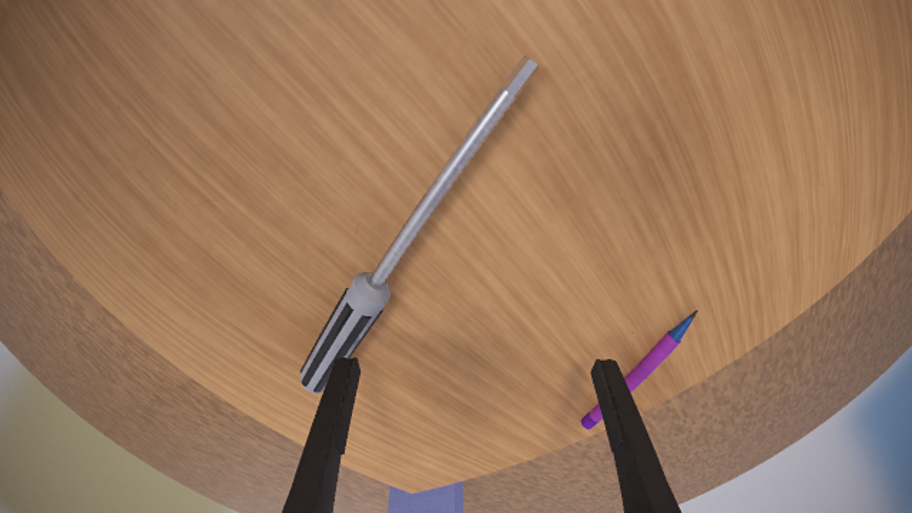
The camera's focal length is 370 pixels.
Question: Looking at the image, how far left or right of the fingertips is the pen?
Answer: 7.9 centimeters to the right.

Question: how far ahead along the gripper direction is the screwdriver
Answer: 0.9 centimeters.

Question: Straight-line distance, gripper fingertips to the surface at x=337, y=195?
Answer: 7.5 centimeters.

